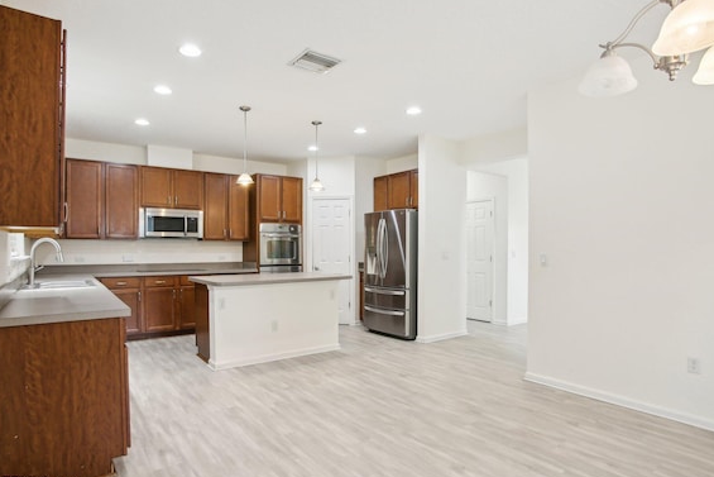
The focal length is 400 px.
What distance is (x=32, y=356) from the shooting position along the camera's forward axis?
198 cm

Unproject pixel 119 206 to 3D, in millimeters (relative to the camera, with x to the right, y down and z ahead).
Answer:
(-3270, -433, 5406)

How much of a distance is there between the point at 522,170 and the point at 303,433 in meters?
6.03

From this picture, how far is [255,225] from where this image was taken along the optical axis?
248 inches

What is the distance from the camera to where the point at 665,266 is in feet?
10.2

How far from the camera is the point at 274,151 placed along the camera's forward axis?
628 centimetres

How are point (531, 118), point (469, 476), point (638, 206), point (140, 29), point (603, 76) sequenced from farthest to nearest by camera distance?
point (531, 118)
point (638, 206)
point (140, 29)
point (469, 476)
point (603, 76)

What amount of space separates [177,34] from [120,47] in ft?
1.70

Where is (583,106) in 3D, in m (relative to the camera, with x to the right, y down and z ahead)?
(1.95, -1.14, 3.55)

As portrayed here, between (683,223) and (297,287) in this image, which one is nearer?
(683,223)

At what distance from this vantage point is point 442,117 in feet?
15.4

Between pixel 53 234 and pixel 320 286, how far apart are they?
289 centimetres

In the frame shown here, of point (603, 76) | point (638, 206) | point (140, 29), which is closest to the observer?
point (603, 76)

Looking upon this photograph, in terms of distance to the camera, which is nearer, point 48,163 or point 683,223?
point 48,163

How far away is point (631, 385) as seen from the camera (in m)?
3.25

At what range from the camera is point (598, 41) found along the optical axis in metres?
2.92

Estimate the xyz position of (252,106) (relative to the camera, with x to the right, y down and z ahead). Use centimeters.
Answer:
(-112, -140, 424)

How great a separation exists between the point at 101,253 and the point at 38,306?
371cm

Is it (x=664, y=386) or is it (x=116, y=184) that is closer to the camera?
(x=664, y=386)

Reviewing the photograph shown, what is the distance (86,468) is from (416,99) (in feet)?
12.8

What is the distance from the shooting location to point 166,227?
5.71 metres

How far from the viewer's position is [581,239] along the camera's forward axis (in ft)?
11.6

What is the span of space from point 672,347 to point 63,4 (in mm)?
4713
